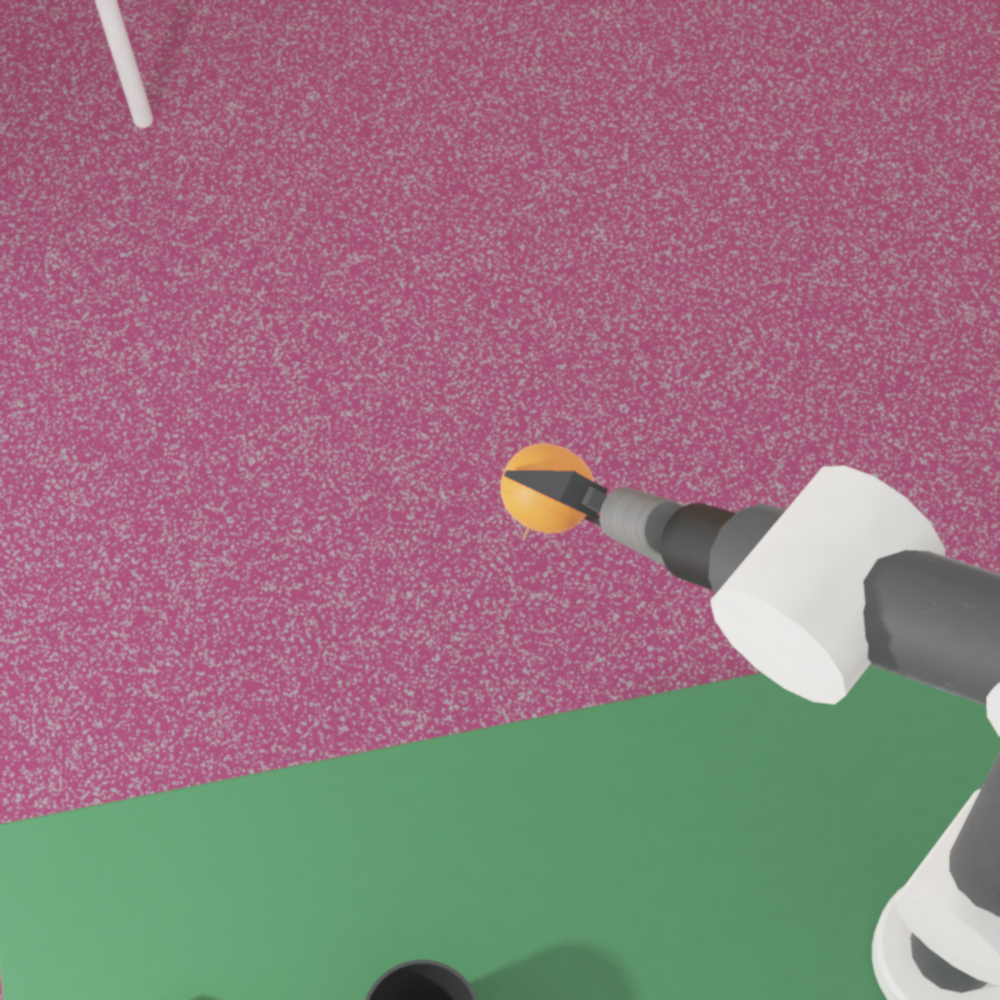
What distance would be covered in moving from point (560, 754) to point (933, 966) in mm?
352

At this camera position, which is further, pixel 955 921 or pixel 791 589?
pixel 955 921

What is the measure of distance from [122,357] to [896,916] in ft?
5.24

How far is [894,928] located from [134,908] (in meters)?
0.61

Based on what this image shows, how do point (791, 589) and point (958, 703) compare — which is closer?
point (791, 589)

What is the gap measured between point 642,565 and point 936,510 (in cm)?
39.5

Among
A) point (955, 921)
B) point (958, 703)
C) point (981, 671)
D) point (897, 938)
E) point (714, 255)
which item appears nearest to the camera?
point (981, 671)

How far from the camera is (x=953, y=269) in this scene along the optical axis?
9.355 ft

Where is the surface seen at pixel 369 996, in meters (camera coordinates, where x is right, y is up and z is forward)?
(-0.098, -0.374, 1.534)

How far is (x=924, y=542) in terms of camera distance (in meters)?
1.15

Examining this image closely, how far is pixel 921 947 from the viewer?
60.61 inches

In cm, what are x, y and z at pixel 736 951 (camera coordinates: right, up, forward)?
(18.8, -36.0, 162.1)

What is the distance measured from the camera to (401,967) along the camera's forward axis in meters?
1.54

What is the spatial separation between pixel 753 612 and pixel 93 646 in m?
1.64

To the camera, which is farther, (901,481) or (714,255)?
(714,255)

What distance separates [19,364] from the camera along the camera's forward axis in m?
2.85

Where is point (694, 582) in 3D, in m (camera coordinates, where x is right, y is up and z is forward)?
(0.122, -0.052, 1.272)

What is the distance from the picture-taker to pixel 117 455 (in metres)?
2.77

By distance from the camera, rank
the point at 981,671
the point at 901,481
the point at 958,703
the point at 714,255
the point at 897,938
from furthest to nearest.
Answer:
the point at 714,255
the point at 901,481
the point at 958,703
the point at 897,938
the point at 981,671

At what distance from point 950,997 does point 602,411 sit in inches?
52.16

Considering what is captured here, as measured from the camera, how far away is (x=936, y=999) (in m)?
1.56

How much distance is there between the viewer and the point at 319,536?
270.0 cm

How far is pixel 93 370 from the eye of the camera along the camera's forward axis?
2837 mm
